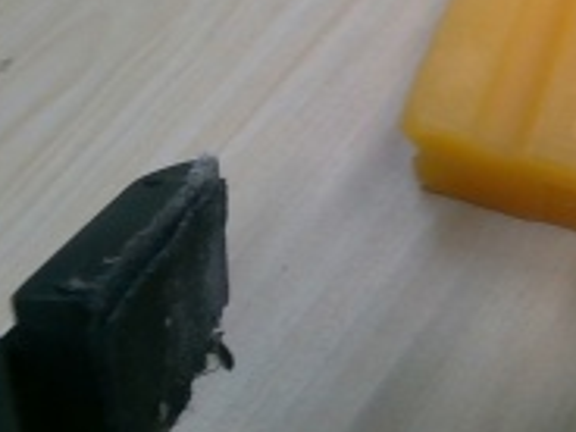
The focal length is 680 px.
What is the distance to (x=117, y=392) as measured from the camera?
71mm

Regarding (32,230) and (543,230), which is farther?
(32,230)

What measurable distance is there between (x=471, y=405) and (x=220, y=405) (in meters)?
0.052

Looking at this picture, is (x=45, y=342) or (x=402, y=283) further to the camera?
(x=402, y=283)

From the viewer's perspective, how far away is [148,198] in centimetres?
8.6

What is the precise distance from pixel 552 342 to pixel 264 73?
0.331 feet

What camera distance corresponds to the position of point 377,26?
0.181 meters

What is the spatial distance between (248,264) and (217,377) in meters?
0.025

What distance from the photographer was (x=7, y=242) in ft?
0.595

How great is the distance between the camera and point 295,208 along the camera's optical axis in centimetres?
16.4

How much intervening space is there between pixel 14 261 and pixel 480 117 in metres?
0.117

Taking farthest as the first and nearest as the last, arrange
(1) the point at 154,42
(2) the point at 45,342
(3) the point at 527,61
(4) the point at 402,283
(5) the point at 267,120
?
1. (1) the point at 154,42
2. (5) the point at 267,120
3. (4) the point at 402,283
4. (3) the point at 527,61
5. (2) the point at 45,342

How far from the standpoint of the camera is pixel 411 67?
0.173 metres

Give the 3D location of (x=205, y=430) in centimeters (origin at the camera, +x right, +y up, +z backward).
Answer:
(-1.6, -4.3, -14.8)

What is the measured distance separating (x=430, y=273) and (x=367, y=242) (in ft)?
0.053

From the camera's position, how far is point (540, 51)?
128 millimetres

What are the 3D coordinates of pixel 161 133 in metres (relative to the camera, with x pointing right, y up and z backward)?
(-0.032, 0.022, -0.184)

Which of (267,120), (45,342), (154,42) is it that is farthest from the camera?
(154,42)

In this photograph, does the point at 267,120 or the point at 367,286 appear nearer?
the point at 367,286

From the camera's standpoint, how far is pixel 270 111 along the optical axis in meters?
0.178

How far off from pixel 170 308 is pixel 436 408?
0.075m

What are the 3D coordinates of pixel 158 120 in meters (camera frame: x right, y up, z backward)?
(-0.033, 0.025, -0.186)

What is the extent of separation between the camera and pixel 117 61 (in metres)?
0.199
